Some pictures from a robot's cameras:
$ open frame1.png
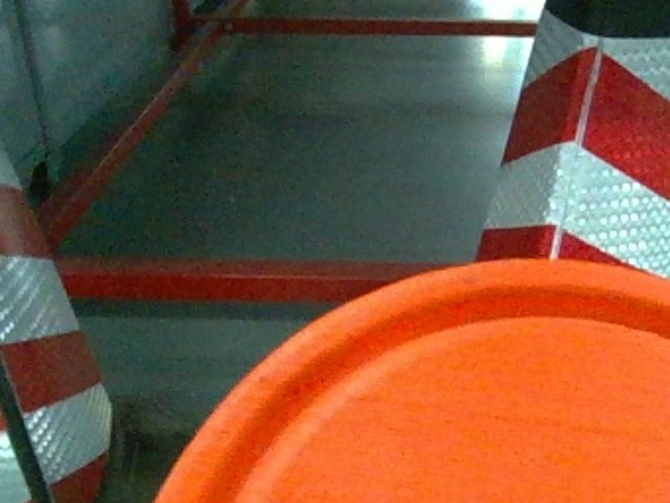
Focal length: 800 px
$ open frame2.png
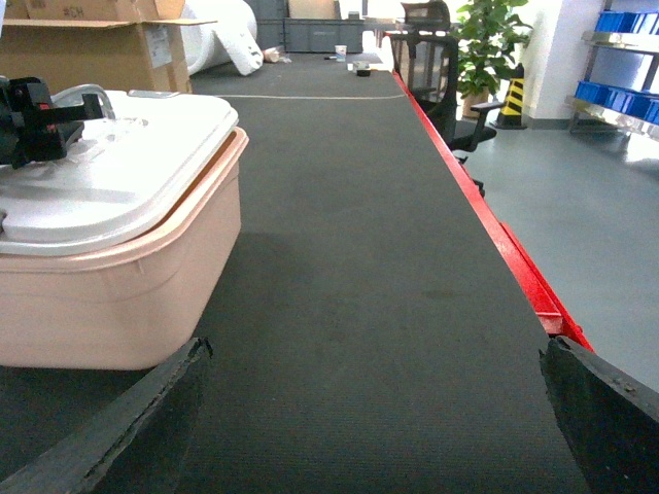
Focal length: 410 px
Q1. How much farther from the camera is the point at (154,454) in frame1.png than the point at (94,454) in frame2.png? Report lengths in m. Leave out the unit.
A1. 0.766

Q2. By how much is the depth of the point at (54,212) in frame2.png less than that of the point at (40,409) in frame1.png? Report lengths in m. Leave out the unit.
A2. 0.361

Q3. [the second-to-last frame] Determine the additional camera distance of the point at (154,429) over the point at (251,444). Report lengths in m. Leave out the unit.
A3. 0.785

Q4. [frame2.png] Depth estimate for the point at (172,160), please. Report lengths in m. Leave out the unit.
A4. 0.357

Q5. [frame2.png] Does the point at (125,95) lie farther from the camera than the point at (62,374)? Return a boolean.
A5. true

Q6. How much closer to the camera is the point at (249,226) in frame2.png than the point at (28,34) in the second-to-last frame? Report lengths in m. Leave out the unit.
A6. 0.808

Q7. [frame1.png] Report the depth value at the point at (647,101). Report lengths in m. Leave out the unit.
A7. 0.556

